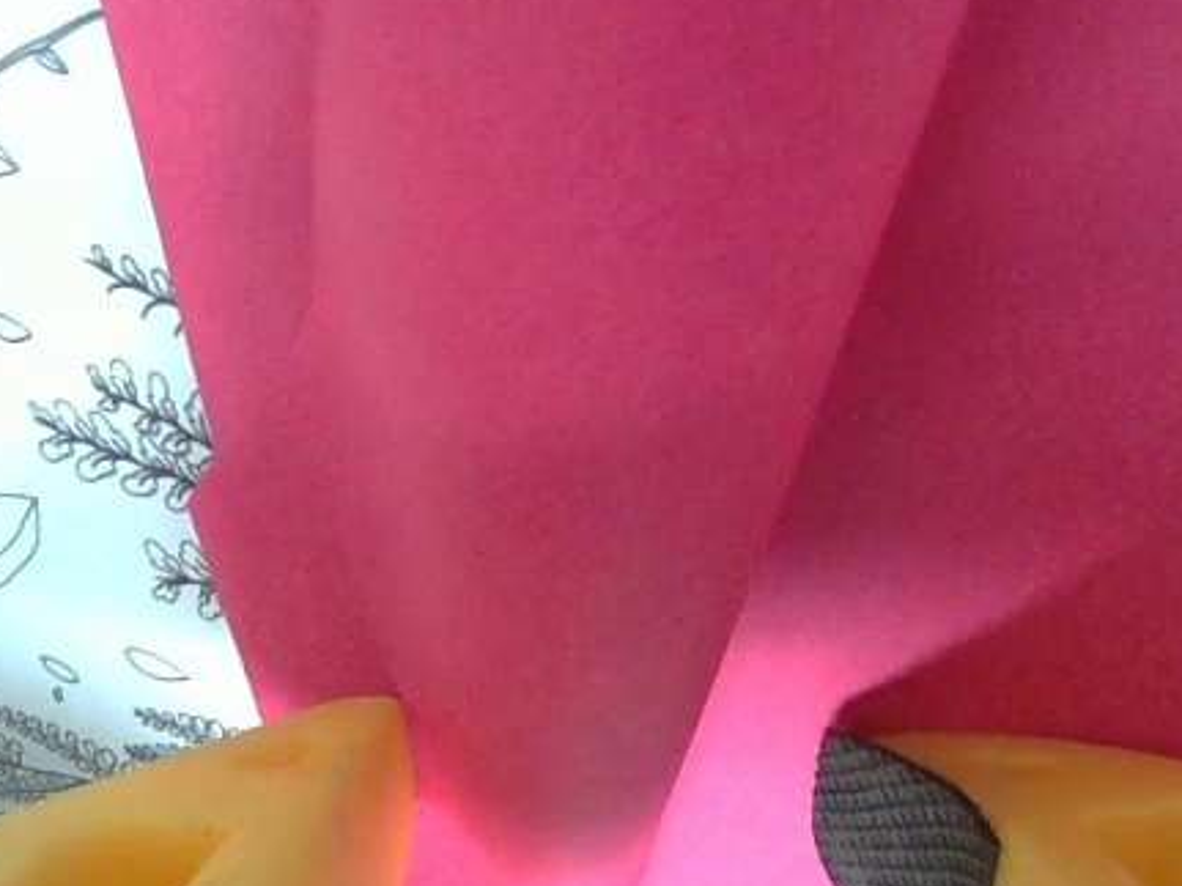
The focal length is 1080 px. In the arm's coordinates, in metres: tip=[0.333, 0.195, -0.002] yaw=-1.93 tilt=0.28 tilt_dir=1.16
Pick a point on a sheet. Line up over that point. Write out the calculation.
Sheet: at (667, 223)
Going straight down, the gripper lands at: (660, 739)
Error right in the picture ≈ 0.003 m
Error up in the picture ≈ 0.049 m
Picture right, in the arm's axes = (cos(yaw), sin(yaw)) = (cos(-1.93), sin(-1.93)) = (-0.352, -0.936)
Picture up, in the arm's axes = (-sin(yaw), cos(yaw)) = (0.936, -0.352)
Move = error right × picture right + error up × picture up = 0.003 × (-0.352, -0.936) + 0.049 × (0.936, -0.352) = (0.045, -0.020) m
Target = tip + move = (0.333, 0.195) + (0.045, -0.020) = (0.378, 0.175) m
Distance to move = √(0.045² + (-0.020)²) = 0.049 m
Lined up already (within 0.02 m)? 0.049 ≥ 0.02, so no
